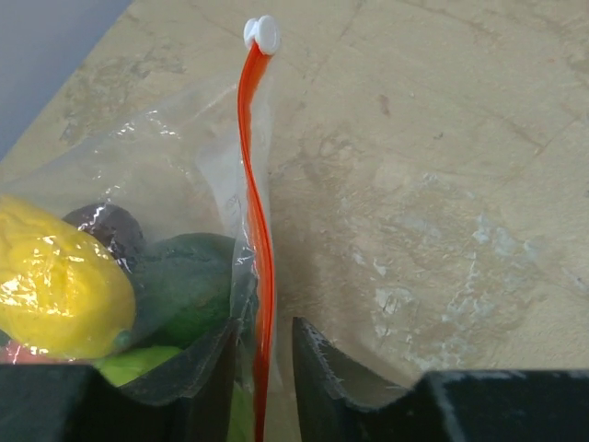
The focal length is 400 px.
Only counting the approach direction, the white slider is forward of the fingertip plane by nine centimetres.
